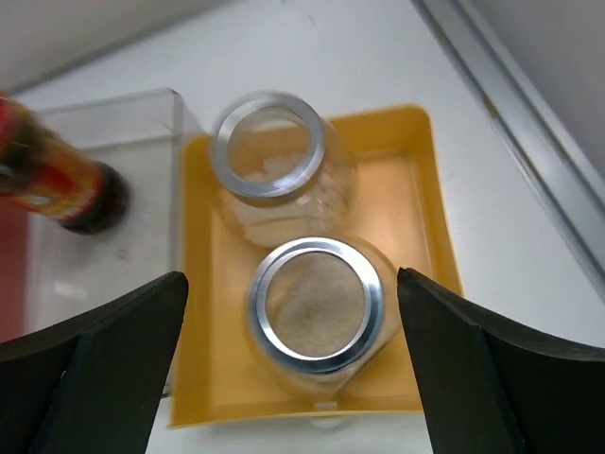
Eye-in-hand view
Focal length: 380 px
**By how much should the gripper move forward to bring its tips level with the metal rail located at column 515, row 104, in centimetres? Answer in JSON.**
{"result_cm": 19.5}

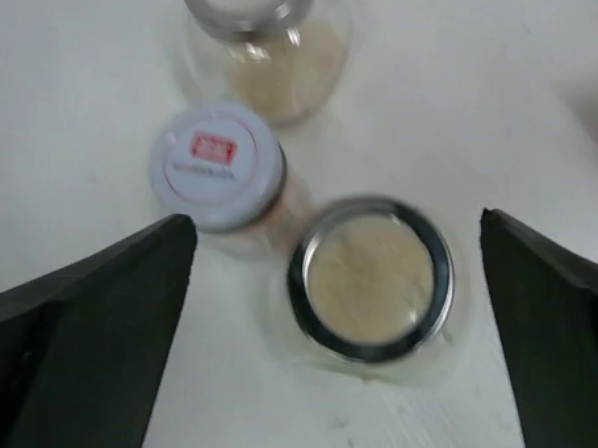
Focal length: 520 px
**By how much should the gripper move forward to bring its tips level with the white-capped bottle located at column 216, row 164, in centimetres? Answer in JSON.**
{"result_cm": 6.9}

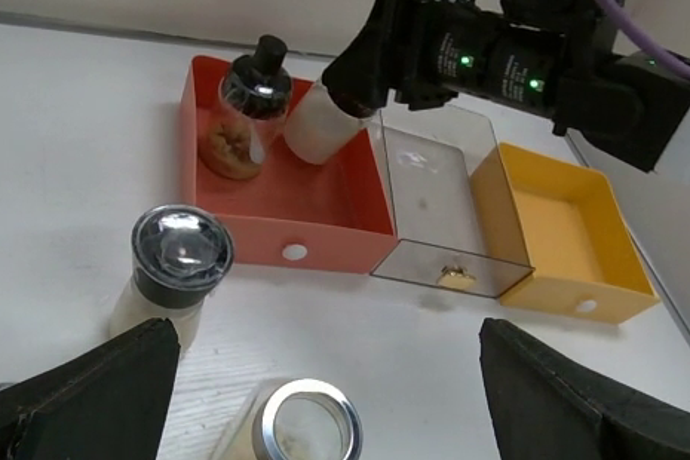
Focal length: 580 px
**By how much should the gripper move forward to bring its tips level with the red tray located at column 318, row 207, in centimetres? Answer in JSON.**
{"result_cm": 33.7}

